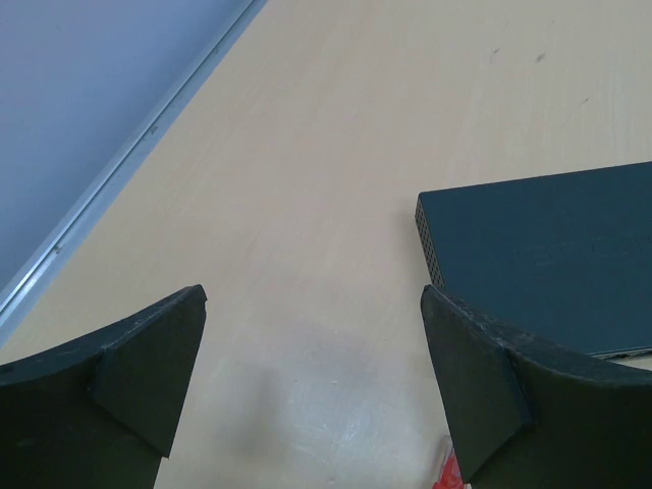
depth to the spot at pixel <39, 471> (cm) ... 7
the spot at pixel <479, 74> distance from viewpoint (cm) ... 30
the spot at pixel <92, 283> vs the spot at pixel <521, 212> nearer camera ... spot at pixel <521, 212>
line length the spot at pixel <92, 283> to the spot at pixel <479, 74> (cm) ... 30
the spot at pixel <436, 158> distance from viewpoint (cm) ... 26
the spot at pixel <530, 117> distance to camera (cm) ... 27
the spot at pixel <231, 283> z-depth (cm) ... 23
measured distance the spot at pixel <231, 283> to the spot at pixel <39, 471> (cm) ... 16
